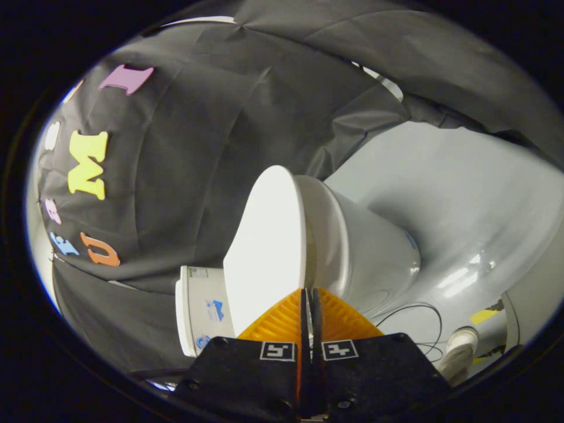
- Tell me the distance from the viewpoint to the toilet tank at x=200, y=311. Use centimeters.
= 44.1
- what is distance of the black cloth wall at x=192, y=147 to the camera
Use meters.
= 0.793
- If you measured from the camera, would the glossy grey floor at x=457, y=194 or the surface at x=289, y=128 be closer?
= glossy grey floor at x=457, y=194
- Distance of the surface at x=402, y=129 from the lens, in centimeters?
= 62.7
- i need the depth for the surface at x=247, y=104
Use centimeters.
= 74.2
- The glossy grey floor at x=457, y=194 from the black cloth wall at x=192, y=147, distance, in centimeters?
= 107.9
